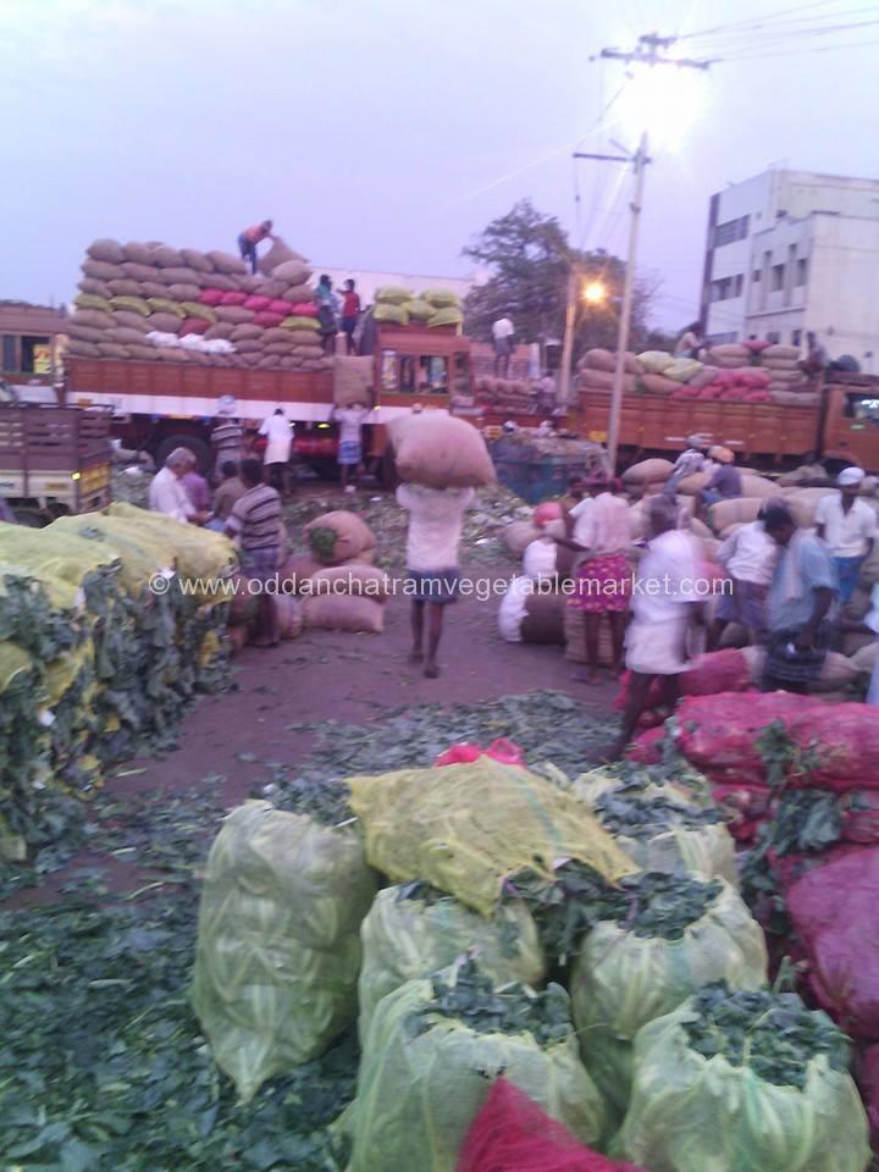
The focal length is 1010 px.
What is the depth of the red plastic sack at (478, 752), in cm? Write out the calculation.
Edge pixels: (435, 759), (524, 758)
True span ≈ 28.3 cm
Span in pixels = √((524 - 435)² + (759 - 758)²) = 89 px
Distance from the camera = focal length × true span / span in pixels = 1010 × 28.3 / 89 = 321.2 cm
